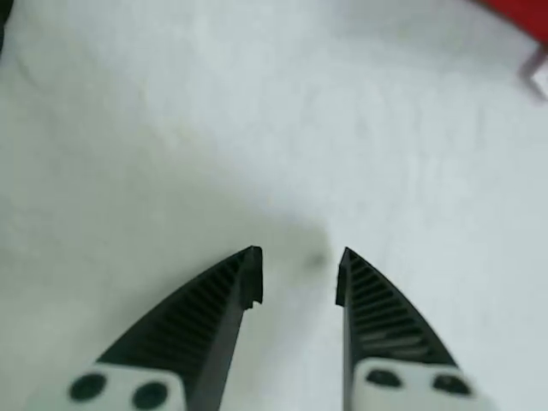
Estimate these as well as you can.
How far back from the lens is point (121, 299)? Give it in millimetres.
127 millimetres
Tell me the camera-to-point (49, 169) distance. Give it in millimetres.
121 millimetres
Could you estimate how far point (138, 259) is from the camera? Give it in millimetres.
127 millimetres
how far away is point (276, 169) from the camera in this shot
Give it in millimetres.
130 millimetres
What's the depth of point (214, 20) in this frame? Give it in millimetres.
124 millimetres
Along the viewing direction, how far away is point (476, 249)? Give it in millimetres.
140 millimetres
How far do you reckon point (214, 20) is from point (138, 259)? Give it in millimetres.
81 millimetres
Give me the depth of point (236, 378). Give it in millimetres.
133 millimetres
